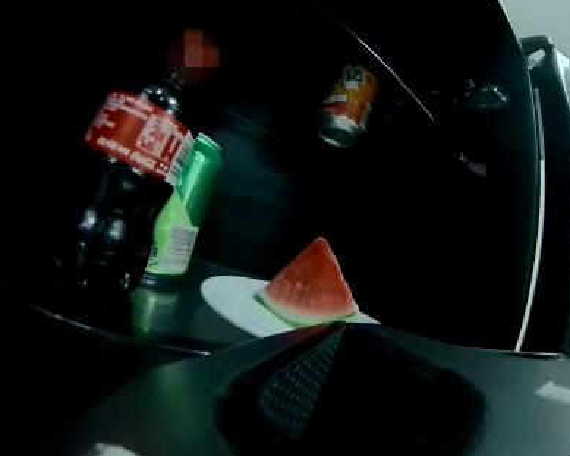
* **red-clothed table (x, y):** not in view
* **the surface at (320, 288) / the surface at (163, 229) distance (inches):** 4.7
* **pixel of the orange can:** (350, 106)
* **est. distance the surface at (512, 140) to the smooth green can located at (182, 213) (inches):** 12.1
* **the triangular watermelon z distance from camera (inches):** 6.2
